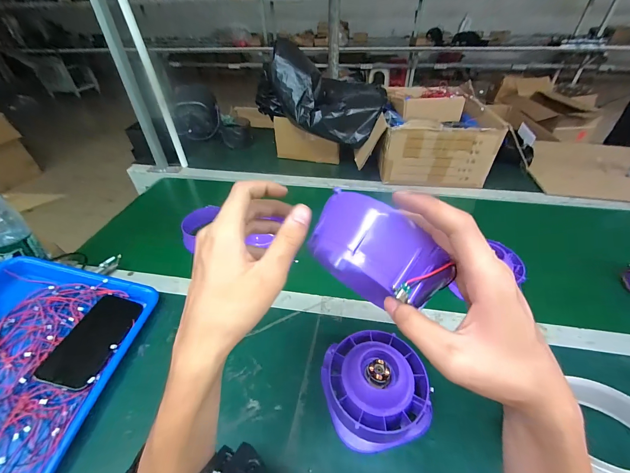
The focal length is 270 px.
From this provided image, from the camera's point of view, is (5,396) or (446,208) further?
(5,396)

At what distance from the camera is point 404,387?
349 mm

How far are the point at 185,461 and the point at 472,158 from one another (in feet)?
2.71

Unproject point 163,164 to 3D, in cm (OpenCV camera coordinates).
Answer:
(-49.6, -23.5, 89.2)

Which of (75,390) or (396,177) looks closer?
(75,390)

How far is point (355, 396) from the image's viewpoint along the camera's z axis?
0.34m

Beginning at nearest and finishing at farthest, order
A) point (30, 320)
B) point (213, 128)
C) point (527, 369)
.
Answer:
point (527, 369)
point (30, 320)
point (213, 128)

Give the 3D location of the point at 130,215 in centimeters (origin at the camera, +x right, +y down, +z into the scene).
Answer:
(-53.8, -6.3, 79.9)

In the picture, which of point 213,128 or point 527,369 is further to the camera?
point 213,128

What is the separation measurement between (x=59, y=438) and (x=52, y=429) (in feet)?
0.08

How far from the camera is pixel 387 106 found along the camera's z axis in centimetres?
78.5

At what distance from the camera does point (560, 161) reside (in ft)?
3.03

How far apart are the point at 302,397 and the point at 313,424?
0.117ft

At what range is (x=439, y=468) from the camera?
337 mm

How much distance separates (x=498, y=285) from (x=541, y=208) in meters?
0.88

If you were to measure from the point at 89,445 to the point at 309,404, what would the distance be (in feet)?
0.92

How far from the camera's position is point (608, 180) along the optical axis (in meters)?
0.85

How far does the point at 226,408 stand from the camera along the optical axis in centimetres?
37.3

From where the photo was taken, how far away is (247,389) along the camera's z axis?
0.40 m

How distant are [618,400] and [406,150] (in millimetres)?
601

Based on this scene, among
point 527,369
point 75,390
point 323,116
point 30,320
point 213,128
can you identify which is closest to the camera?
point 527,369

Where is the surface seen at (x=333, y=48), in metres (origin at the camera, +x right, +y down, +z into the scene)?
(0.137, -1.371, 1.992)

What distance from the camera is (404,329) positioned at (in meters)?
0.19
